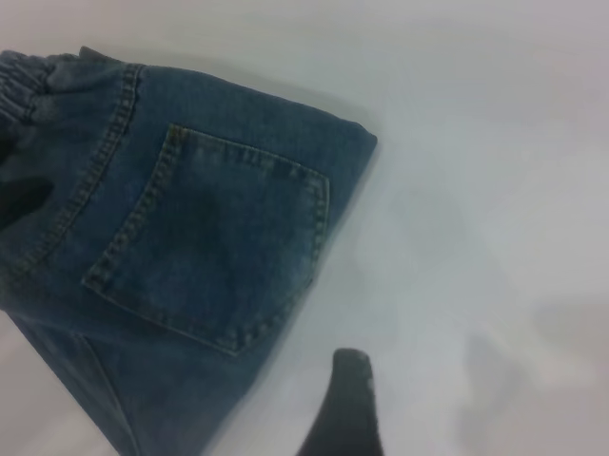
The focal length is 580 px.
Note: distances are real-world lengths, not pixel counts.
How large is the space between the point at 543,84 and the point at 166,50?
0.878ft

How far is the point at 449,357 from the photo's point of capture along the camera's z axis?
344 mm

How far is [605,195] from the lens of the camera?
0.334 meters

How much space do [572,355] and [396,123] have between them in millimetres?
176

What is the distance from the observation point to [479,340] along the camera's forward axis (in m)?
0.341

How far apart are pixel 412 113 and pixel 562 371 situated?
0.181 meters

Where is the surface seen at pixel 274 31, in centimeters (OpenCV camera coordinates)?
(-1.8, -14.6, 42.1)

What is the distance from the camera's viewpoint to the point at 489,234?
350mm

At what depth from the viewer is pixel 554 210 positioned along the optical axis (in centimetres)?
34.1

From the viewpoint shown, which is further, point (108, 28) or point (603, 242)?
point (108, 28)

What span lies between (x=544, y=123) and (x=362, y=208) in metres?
0.121

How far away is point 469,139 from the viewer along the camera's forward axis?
365 mm

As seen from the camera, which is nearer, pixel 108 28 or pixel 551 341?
pixel 551 341

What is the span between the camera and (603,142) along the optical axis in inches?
13.34

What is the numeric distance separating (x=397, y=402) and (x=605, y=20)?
0.866ft

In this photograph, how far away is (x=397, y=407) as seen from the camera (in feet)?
1.141

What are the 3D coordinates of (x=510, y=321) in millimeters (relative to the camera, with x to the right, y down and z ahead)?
(122, 51, 338)

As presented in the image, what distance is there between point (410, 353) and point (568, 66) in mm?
199

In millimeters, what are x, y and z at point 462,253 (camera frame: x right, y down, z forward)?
(99, 12, 353)

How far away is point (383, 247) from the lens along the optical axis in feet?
1.207
